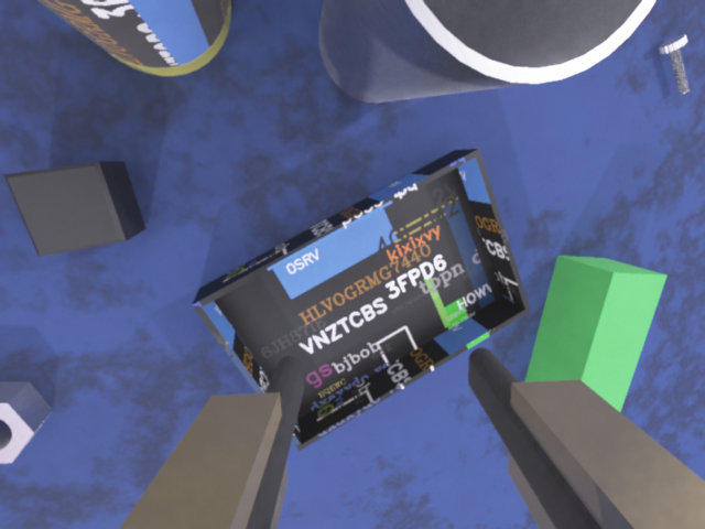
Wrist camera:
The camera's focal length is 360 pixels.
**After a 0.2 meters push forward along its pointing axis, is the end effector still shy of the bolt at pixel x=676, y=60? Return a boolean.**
false

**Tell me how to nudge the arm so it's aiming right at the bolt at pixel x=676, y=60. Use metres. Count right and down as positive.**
[+0.178, -0.148]

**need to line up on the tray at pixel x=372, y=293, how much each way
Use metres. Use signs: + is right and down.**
[-0.002, -0.014]

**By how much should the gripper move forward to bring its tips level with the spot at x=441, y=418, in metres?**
0.091

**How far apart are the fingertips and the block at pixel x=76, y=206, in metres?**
0.135

